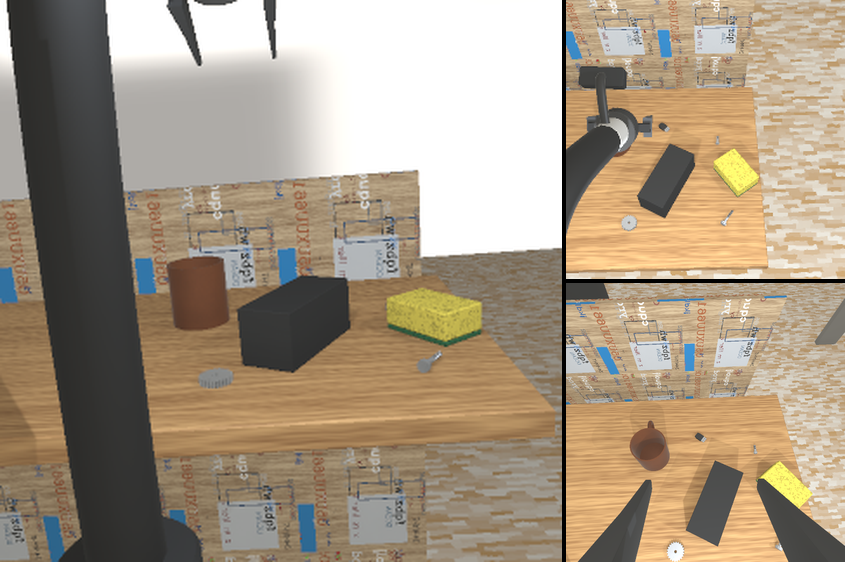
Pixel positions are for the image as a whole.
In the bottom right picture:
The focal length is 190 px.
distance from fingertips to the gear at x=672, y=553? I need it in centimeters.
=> Measured from the fingertips, the gear at x=672, y=553 is 34.5 cm away.
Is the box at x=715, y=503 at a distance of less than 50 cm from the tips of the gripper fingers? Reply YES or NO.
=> YES
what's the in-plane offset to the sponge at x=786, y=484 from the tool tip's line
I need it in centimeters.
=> In the plane at right angles to the fingers, the tool must move to align with the sponge at x=786, y=484 by 21.1 cm to the right and 16.9 cm down.
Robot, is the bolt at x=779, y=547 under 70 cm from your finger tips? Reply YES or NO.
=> YES
